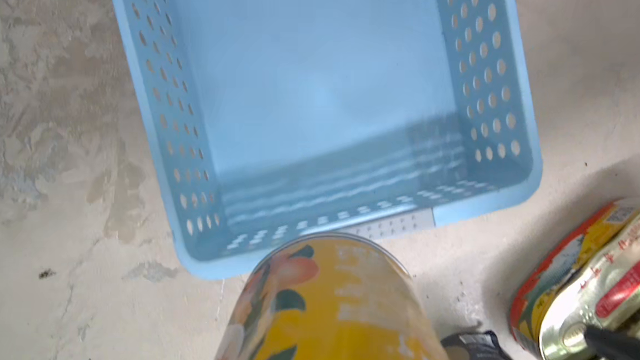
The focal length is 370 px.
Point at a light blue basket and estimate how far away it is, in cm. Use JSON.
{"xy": [326, 60], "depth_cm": 27.8}
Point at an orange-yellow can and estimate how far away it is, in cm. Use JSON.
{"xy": [319, 326], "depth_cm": 7.4}
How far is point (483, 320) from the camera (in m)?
0.299
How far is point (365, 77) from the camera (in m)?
0.280
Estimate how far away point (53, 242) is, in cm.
28.4
